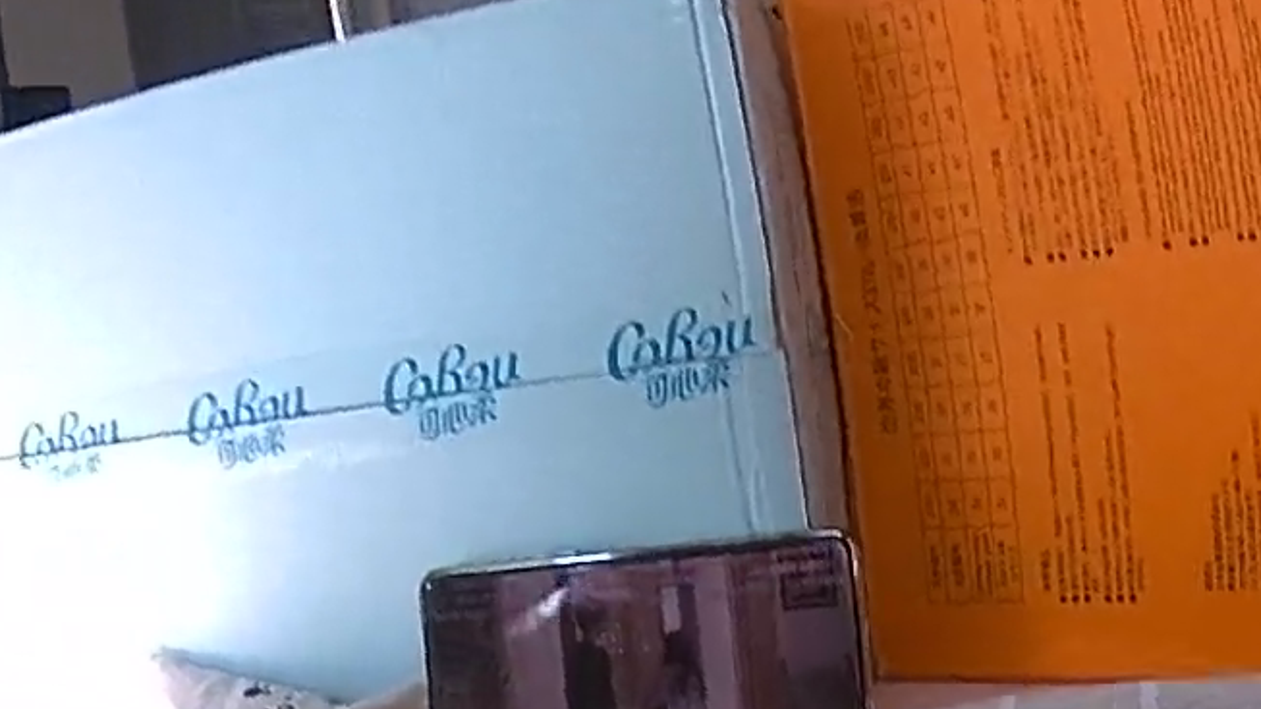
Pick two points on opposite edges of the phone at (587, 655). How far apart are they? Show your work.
True span ≈ 16.2 cm
Endpoints: (424, 672), (864, 628)
Span in pixels = √((864 − 424)² + (672 − 628)²) = 442 px
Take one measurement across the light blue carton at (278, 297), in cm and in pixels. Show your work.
True span ≈ 25.2 cm
Endpoints: (224, 70), (373, 693)
Span in pixels = √((373 − 224)² + (693 − 70)²) = 641 px
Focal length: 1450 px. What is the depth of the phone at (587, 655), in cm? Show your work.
Distance = focal length × true span / span in pixels = 1450 × 16.2 / 442 = 53.1 cm
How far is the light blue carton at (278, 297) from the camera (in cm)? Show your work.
Distance = focal length × true span / span in pixels = 1450 × 25.2 / 641 = 57.0 cm
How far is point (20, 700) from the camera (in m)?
0.62
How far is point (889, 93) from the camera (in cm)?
49.8
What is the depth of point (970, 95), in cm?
47.8
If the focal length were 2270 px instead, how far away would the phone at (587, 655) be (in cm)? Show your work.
Distance = focal length × true span / span in pixels = 2270 × 16.2 / 442 = 83.2 cm
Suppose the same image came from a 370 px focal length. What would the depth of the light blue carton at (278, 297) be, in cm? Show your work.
Distance = focal length × true span / span in pixels = 370 × 25.2 / 641 = 14.5 cm
